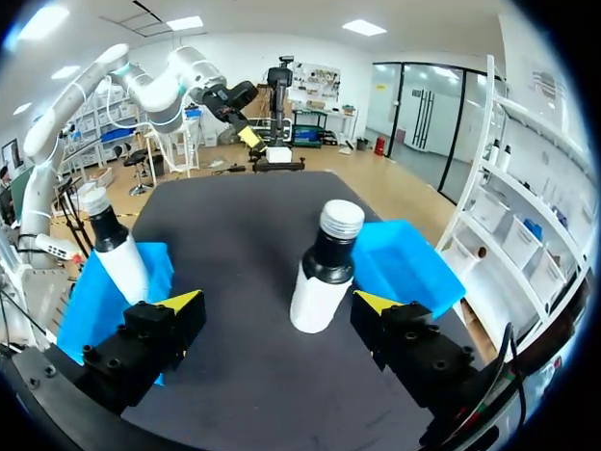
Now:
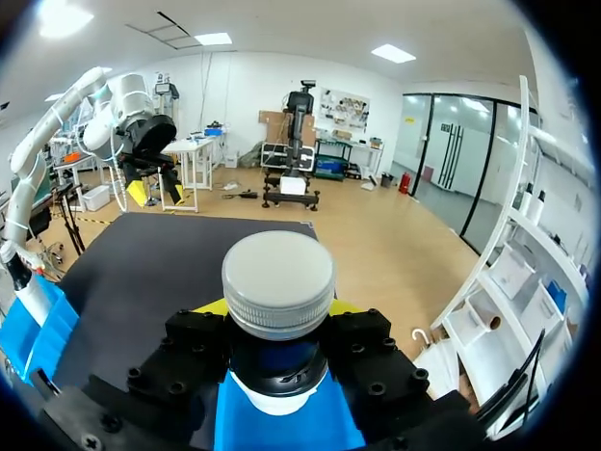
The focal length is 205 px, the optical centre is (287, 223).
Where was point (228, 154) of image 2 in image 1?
[207, 134]
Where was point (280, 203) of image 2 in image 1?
[270, 172]
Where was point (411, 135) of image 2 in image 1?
[383, 101]
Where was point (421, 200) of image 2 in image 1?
[397, 161]
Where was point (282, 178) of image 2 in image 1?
[269, 149]
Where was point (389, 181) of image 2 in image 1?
[364, 145]
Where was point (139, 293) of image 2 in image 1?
[229, 232]
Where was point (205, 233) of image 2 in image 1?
[257, 184]
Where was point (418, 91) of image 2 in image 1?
[388, 60]
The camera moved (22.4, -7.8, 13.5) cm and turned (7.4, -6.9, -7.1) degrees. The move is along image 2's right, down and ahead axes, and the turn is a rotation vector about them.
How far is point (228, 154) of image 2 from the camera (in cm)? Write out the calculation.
Match in image 1: (207, 134)
Lens distortion: too large to triangulate
Estimated depth ≈ 378.2 cm
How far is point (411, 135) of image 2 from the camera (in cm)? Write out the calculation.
Match in image 1: (383, 101)
Lens distortion: too large to triangulate
Estimated depth ≈ 347.2 cm
